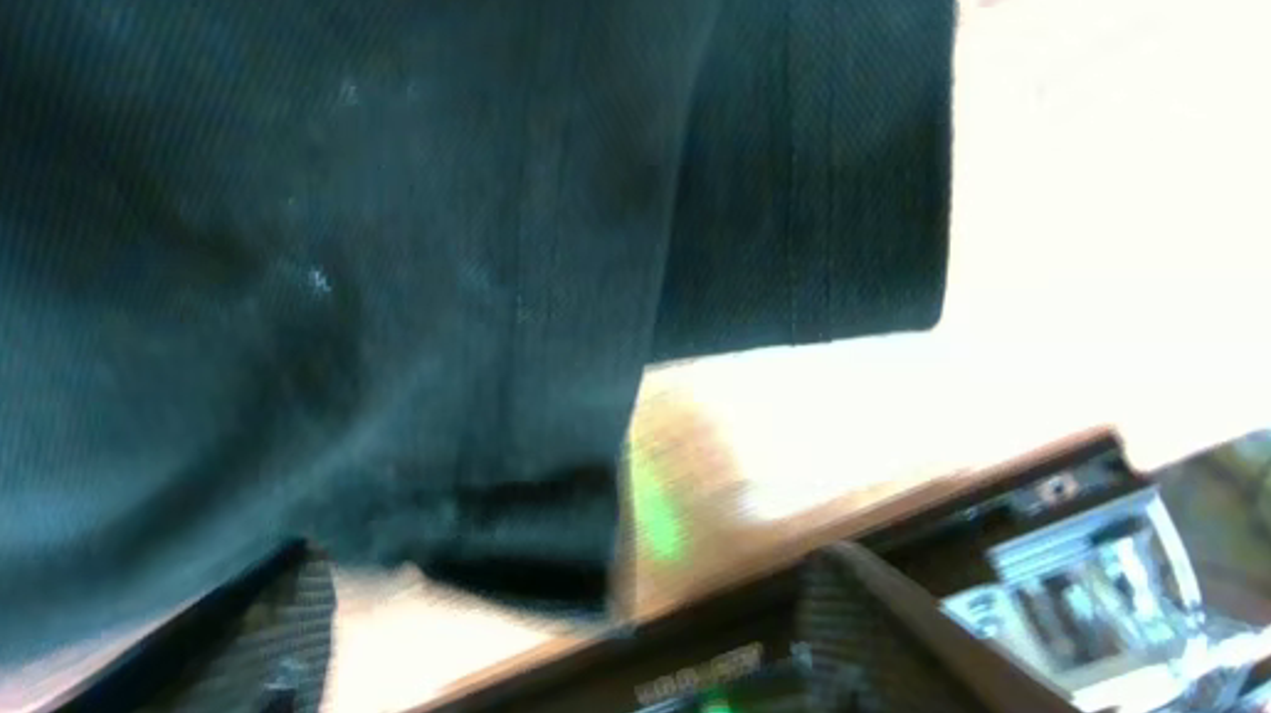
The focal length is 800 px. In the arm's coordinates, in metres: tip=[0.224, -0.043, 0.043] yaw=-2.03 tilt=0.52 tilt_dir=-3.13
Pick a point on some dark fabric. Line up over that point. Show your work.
Dark fabric: pixel (331, 144)
Going straight down, the gripper lands at: (507, 347)
Offset right in the image ≈ -0.017 m
Offset up in the image ≈ 0.032 m
Image right, in the arm's axes = (cos(yaw), sin(yaw)) = (cos(-2.03), sin(-2.03)) = (-0.443, -0.896)
Image up, in the arm's axes = (-sin(yaw), cos(yaw)) = (0.896, -0.443)
Move = offset right × image right + offset up × image up = -0.017 × (-0.443, -0.896) + 0.032 × (0.896, -0.443) = (0.036, 0.001) m
Goal = tip + move = (0.224, -0.043) + (0.036, 0.001) = (0.260, -0.042) m
Distance to move = √(0.036² + 0.001²) = 0.036 m
Lined up before moving (within 0.02 m)? 0.036 ≥ 0.02, so no
